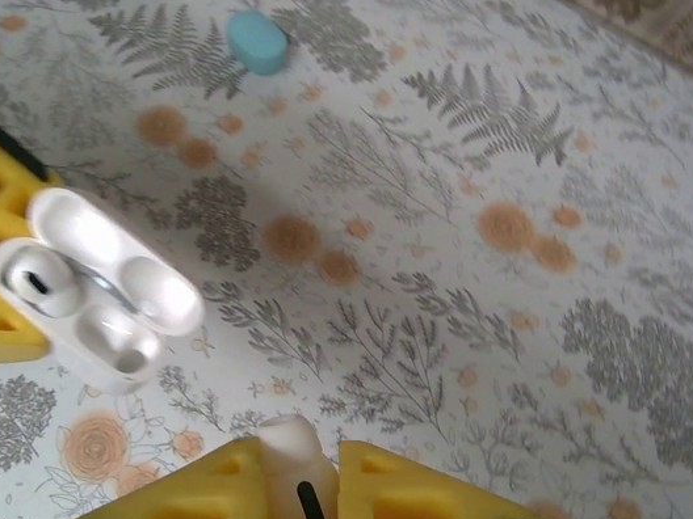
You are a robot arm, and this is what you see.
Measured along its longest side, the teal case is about 0.06 meters.
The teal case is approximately 0.04 meters in width.
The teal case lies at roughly 0.43 meters from the camera.
